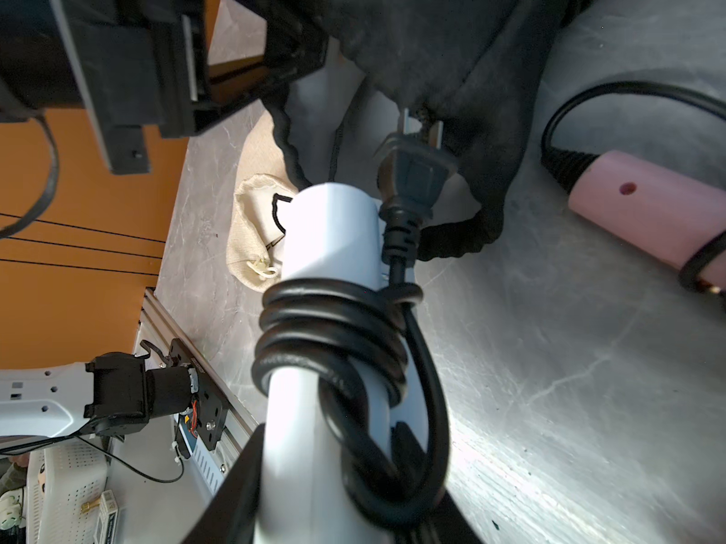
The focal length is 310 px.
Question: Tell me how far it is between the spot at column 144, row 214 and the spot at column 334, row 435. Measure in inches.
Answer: About 28.2 inches.

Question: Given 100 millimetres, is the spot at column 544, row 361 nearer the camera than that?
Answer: No.

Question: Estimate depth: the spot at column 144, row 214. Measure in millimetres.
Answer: About 597 millimetres.

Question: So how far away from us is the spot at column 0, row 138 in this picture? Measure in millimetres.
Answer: About 424 millimetres.

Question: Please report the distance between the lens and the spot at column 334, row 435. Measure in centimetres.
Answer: About 6.3 centimetres.

